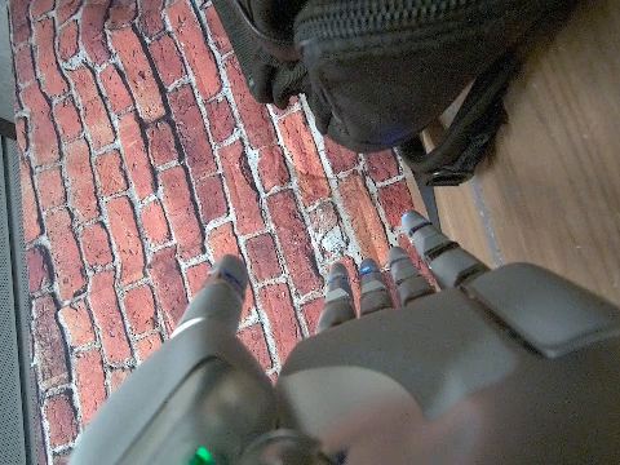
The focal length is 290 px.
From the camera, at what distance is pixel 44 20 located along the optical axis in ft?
2.419

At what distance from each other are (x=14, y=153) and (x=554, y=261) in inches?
78.12

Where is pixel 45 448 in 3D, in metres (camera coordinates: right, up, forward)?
(-0.507, -0.386, 0.594)

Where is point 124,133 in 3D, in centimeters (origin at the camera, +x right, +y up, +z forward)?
(-39.7, 19.6, 66.5)

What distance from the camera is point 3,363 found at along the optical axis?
1.185 metres

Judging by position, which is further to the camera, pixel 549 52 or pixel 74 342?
pixel 74 342

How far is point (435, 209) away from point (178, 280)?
0.501 meters

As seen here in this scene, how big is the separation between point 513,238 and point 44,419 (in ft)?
2.787

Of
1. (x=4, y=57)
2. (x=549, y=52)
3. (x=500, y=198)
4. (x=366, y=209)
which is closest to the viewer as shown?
(x=549, y=52)

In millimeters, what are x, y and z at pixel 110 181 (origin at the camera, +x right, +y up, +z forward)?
(-425, 100, 661)

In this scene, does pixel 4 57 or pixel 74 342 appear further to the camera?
pixel 4 57

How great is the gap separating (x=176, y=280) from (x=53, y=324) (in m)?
0.276

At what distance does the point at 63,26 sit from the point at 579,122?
0.974 m

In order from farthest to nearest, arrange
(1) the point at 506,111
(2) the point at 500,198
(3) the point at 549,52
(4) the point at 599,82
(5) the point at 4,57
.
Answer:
1. (5) the point at 4,57
2. (2) the point at 500,198
3. (1) the point at 506,111
4. (3) the point at 549,52
5. (4) the point at 599,82

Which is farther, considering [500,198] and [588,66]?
[500,198]

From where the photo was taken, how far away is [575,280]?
145 mm

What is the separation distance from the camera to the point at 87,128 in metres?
0.688

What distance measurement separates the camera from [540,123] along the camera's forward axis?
0.480ft

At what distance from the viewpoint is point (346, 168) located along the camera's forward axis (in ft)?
1.813

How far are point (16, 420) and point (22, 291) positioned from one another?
17.94 inches

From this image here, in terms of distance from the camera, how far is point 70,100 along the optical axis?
70.0cm

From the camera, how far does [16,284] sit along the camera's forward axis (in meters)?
1.291

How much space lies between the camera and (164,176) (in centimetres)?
63.5
